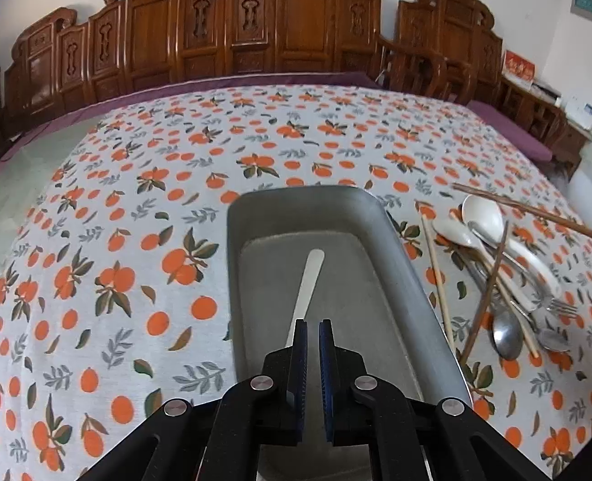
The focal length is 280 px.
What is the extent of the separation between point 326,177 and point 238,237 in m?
0.155

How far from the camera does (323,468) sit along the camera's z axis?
0.435ft

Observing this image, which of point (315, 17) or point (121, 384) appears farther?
point (315, 17)

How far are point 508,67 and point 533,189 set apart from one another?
1.457 metres

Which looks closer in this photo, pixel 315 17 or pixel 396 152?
pixel 396 152

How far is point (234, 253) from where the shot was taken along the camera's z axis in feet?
0.739

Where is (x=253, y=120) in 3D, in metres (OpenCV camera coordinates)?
(-0.074, -0.207, 0.449)

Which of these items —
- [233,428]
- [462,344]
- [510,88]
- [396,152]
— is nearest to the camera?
[233,428]

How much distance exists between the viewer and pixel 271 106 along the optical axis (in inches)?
19.69

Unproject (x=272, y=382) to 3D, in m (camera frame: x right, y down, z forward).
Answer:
(-0.008, 0.044, 0.079)

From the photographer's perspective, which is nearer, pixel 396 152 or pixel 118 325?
pixel 118 325

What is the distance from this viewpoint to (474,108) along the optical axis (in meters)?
1.008

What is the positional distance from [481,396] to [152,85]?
147.3 centimetres

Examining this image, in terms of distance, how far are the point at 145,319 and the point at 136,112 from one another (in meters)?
0.532

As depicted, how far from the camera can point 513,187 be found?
1.236ft

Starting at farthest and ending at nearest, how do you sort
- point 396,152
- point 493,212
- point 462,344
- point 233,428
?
point 396,152
point 493,212
point 462,344
point 233,428

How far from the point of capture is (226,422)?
0.198 feet

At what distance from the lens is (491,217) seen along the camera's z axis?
27.7 cm

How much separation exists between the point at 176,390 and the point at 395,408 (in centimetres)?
16.2

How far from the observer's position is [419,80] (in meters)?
0.785

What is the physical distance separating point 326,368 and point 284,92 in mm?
604

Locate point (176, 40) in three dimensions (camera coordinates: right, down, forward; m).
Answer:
(-0.555, -0.913, 0.942)

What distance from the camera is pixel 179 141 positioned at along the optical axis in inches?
15.72
